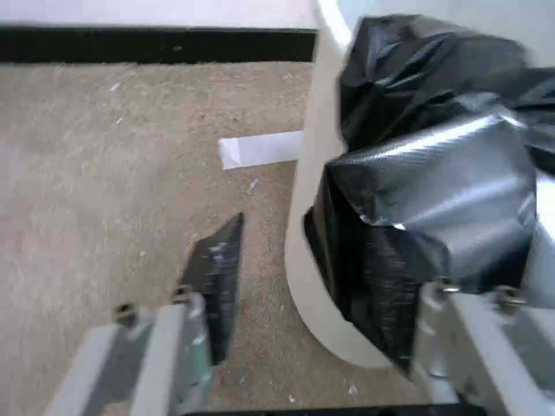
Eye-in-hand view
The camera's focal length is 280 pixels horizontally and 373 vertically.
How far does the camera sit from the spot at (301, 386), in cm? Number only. 32.6
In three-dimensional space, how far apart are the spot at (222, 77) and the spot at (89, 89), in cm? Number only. 22.6
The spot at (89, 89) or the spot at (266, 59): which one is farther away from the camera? spot at (266, 59)
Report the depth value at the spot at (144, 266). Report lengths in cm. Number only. 35.5
